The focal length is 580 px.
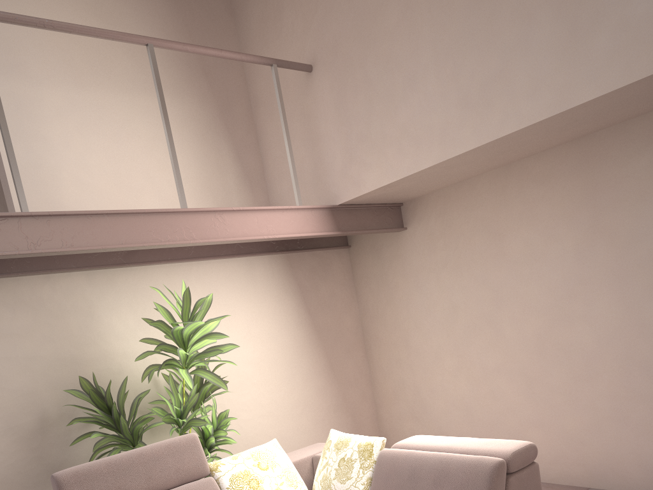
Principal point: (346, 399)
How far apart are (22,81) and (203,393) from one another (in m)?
2.24

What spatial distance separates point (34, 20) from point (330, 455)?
2742 millimetres

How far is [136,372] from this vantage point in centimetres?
398

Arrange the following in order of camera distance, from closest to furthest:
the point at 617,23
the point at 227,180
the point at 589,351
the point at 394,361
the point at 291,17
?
the point at 617,23 < the point at 589,351 < the point at 291,17 < the point at 227,180 < the point at 394,361

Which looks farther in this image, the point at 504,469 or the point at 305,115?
the point at 305,115

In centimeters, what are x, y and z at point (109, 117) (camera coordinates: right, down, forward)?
(-162, -193, 396)

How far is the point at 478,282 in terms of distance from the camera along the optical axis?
4.25 meters

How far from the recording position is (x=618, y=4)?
2.56 metres

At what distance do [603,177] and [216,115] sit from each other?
2.88 m

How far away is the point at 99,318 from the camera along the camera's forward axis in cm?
382

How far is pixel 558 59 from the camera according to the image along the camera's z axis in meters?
2.81

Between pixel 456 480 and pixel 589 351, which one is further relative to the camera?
pixel 589 351

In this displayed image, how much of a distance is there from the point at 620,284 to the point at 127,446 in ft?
10.3

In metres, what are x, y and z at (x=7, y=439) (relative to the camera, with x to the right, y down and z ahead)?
(-2.03, 0.24, 3.47)

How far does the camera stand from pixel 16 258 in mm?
3497

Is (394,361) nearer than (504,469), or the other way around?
(504,469)

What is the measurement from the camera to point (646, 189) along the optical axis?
3272 millimetres

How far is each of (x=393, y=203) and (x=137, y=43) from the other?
2052mm

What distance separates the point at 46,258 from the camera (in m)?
3.60

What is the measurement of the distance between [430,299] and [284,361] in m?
1.29

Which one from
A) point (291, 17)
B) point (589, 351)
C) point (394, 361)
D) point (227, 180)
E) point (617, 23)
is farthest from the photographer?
point (394, 361)

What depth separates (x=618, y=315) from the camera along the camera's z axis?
3.55 m

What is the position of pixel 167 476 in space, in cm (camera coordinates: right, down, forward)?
(-97, 42, 313)
